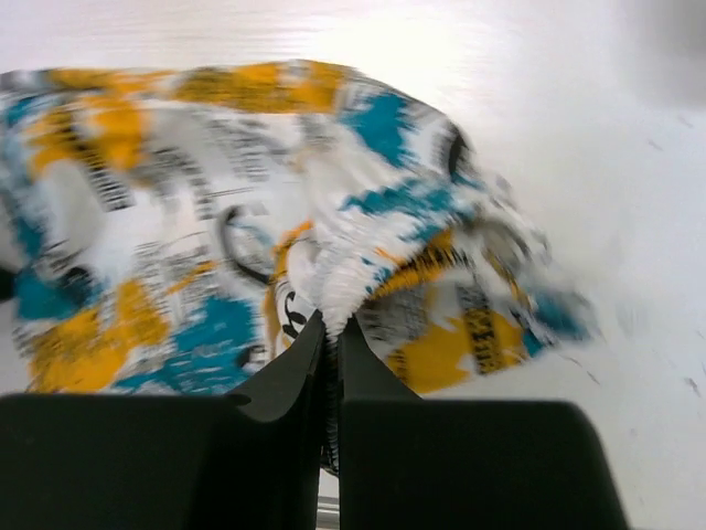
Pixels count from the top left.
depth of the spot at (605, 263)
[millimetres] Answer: 309 millimetres
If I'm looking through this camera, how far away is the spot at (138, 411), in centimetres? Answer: 3.2 centimetres
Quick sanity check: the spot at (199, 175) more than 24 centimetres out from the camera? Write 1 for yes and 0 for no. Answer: 1
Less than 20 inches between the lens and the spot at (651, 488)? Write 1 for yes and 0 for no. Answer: 1
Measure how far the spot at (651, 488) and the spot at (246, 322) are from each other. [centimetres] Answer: 34.3 centimetres
